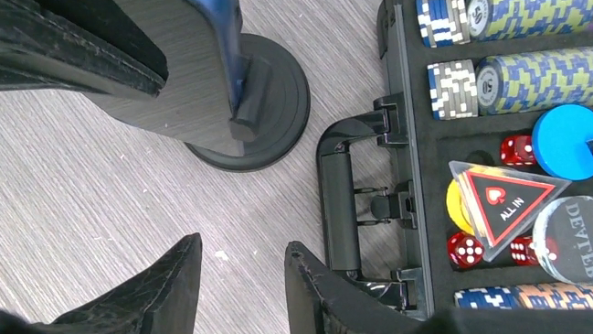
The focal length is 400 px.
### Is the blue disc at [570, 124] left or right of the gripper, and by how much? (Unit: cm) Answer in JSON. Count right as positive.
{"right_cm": 21}

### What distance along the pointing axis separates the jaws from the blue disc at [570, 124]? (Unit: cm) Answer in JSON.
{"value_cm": 12}

